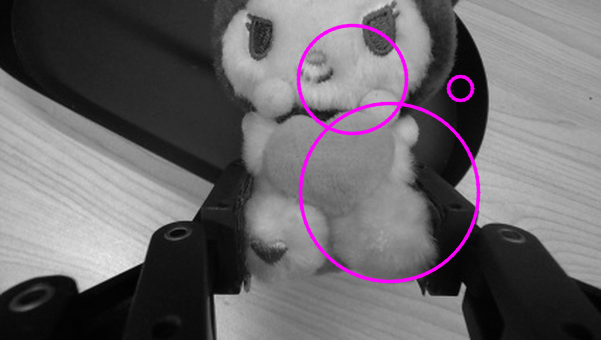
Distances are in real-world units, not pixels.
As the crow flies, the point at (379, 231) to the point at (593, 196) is 19.4 centimetres.
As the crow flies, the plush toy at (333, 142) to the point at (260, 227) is 2.7 centimetres.
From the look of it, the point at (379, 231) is 7.2 centimetres from the camera.
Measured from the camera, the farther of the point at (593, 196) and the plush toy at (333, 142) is the point at (593, 196).
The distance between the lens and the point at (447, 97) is 19.0 centimetres.
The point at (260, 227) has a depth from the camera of 7.6 centimetres.
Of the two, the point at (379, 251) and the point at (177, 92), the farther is the point at (177, 92).
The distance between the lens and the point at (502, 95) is 19.6 centimetres.
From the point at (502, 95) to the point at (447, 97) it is 3.9 centimetres.
